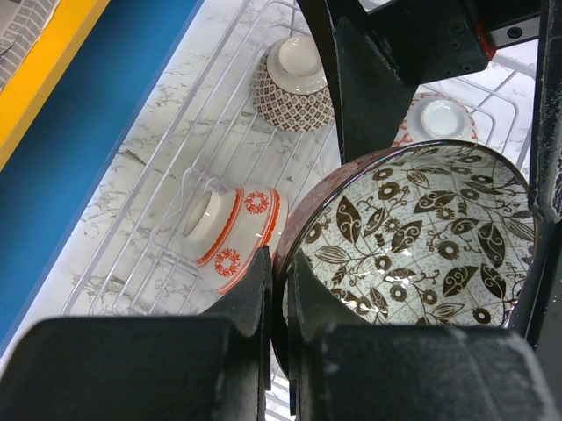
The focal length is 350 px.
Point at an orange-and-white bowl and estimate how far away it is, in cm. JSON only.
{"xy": [234, 223], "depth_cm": 28.3}
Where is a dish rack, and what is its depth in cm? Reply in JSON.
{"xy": [217, 145], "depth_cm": 41.5}
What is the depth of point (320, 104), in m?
0.379
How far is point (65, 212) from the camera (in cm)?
39.3
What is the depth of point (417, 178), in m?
0.155
